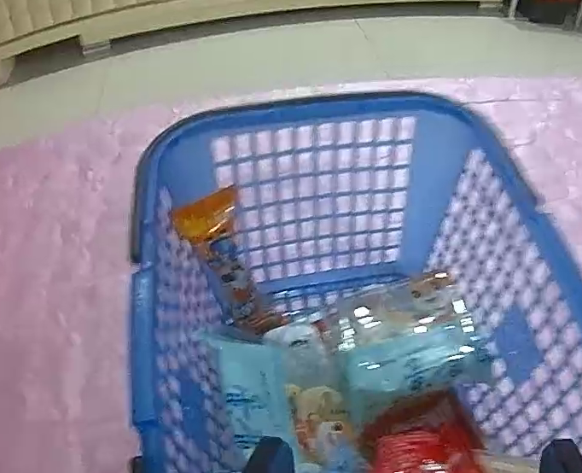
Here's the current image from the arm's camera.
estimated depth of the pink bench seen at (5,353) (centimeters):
32.5
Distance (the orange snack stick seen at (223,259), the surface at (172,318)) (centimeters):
6.0
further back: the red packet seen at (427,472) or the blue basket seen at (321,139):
blue basket
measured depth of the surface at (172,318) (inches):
8.7
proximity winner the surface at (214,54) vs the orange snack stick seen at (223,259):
orange snack stick seen at (223,259)
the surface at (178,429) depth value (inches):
7.5
